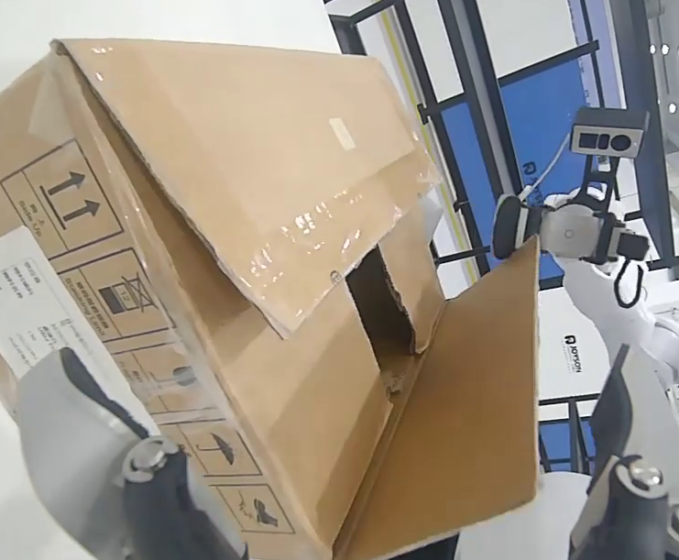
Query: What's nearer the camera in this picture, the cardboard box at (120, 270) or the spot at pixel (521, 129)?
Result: The cardboard box at (120, 270)
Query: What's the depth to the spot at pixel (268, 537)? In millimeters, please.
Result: 207 mm
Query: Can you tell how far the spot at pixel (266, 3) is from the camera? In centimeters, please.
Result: 57.7 cm
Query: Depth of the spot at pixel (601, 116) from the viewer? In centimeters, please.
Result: 39.4 cm
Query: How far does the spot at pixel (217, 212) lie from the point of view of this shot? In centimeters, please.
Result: 16.5 cm
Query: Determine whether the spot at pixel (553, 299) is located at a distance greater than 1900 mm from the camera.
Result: Yep
